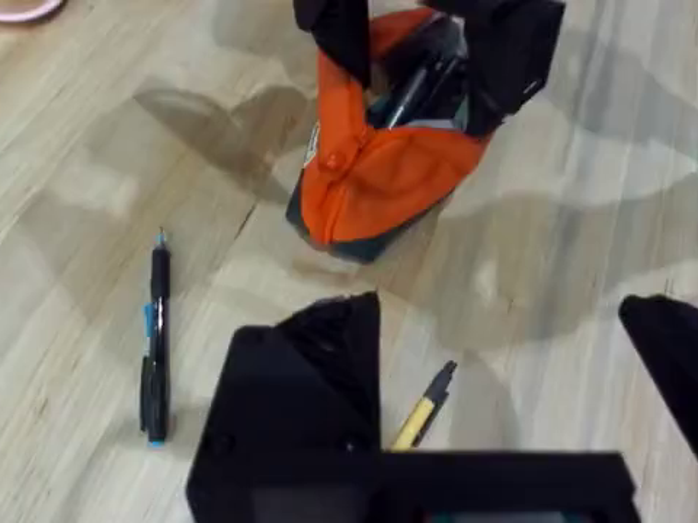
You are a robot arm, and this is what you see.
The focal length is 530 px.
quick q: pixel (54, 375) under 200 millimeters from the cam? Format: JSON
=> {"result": false}
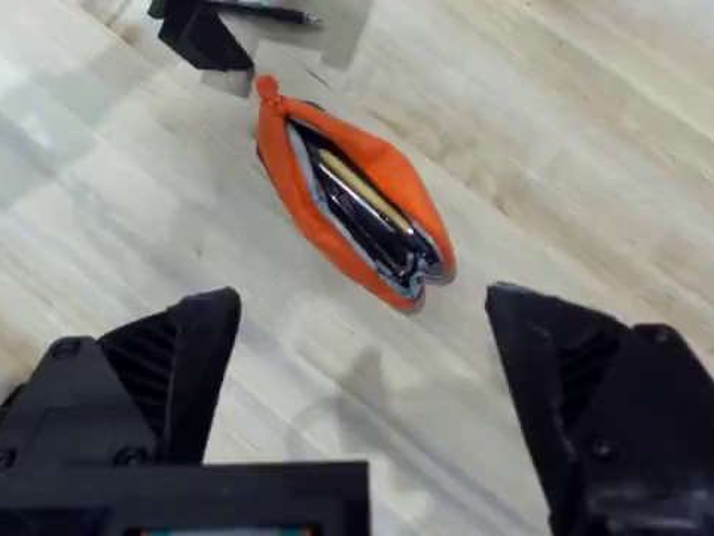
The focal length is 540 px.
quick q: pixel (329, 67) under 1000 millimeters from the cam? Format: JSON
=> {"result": true}
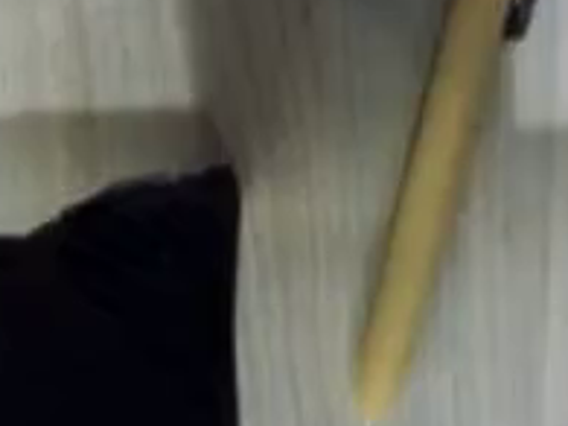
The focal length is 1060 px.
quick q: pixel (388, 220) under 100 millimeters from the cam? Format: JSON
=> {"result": false}
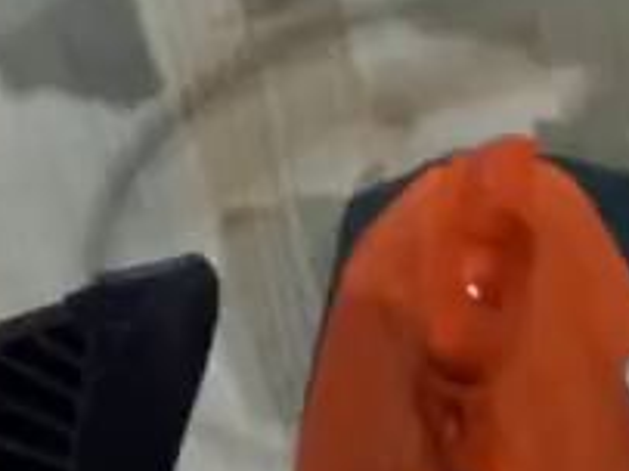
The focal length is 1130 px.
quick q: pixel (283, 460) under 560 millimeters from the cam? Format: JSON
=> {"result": true}
